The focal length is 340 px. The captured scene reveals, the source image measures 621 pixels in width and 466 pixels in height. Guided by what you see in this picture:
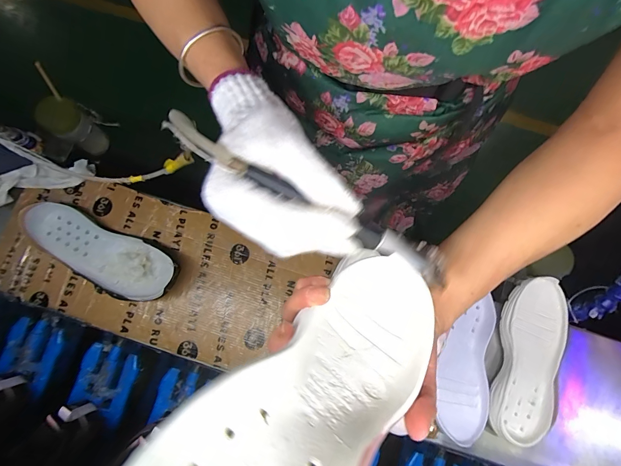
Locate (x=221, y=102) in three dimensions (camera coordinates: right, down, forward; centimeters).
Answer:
(-6.7, -9.8, 25.1)

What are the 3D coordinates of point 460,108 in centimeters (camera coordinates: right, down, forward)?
(14.5, -12.0, 32.4)

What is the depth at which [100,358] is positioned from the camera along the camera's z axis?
56.2 centimetres

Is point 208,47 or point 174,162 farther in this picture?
point 174,162

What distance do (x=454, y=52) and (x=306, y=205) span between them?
0.125m

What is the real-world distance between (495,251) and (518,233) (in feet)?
0.071

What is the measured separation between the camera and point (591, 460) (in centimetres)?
50.1

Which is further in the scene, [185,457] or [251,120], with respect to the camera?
[251,120]

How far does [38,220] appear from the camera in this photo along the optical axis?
1.707 ft

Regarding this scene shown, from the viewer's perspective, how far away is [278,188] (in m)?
0.217

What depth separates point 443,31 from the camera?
0.185 m

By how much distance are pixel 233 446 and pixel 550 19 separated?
265 mm

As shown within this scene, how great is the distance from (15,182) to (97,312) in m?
0.249

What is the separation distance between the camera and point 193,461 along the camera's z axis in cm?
14.1

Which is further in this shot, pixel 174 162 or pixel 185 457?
pixel 174 162

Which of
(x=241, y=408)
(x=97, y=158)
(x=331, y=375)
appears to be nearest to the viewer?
(x=241, y=408)

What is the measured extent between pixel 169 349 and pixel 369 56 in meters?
0.498

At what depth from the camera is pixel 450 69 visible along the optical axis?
0.214 metres

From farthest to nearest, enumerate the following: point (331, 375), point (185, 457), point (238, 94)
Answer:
point (238, 94), point (331, 375), point (185, 457)

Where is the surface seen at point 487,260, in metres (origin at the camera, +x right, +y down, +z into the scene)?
(0.144, 0.022, 0.272)

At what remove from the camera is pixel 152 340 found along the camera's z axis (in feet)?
1.738

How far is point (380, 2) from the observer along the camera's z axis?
0.184 meters

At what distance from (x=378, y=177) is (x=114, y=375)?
20.83 inches
